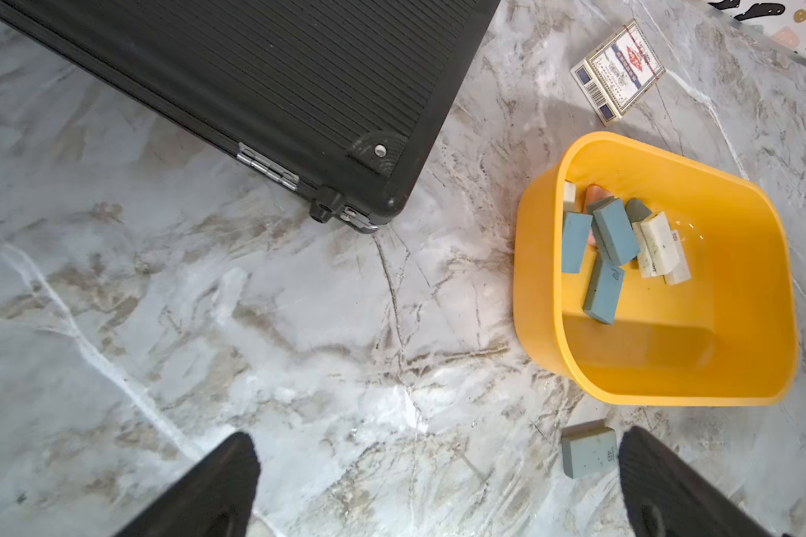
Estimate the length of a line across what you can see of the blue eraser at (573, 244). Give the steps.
Actual size ≈ 4.3 cm
Endpoints: (570, 273), (578, 213)
Apparent size = sqrt((578 - 570)^2 + (273 - 213)^2) = 61 px
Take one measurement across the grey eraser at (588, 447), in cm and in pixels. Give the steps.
Actual size ≈ 3.0 cm
Endpoints: (584, 430), (594, 472)
Apparent size = sqrt((594 - 584)^2 + (472 - 430)^2) = 43 px
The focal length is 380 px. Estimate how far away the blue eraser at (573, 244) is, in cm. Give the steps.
Depth = focal length * actual size / apparent size = 380 * 4.3 / 61 = 26.8 cm
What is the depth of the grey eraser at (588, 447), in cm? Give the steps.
Depth = focal length * actual size / apparent size = 380 * 3.0 / 43 = 26.5 cm
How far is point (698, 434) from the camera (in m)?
0.335
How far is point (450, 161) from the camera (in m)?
0.278
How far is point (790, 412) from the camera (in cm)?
39.2
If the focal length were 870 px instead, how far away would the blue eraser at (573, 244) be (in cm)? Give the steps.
Depth = focal length * actual size / apparent size = 870 * 4.3 / 61 = 61.3 cm
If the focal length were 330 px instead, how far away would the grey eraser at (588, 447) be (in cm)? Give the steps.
Depth = focal length * actual size / apparent size = 330 * 3.0 / 43 = 23.0 cm
